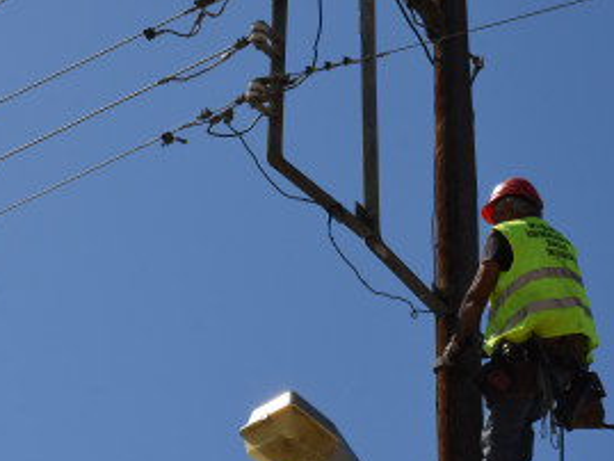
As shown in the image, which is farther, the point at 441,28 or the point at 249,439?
the point at 441,28

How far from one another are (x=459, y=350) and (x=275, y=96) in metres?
1.53

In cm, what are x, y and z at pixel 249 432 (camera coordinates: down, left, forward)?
(79, 22, 825)

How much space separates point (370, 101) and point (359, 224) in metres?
0.71

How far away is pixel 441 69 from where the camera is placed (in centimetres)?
987

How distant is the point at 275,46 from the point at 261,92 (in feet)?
0.90

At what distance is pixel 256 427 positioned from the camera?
8227 mm

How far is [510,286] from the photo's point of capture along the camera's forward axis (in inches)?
351

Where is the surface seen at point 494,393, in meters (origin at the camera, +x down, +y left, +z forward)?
(0.67, -0.77, 8.72)

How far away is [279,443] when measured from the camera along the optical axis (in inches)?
326

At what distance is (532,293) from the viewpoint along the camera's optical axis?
8.86 meters

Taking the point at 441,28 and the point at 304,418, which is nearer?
the point at 304,418

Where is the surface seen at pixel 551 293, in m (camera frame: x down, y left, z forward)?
(0.26, -1.03, 8.86)

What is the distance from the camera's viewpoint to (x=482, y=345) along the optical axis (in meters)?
8.95

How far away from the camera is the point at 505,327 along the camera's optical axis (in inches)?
349

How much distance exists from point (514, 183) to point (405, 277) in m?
0.81

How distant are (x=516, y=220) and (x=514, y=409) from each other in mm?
1004

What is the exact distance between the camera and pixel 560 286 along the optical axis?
29.2 ft

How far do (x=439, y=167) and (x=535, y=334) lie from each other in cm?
104

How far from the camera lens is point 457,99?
974cm
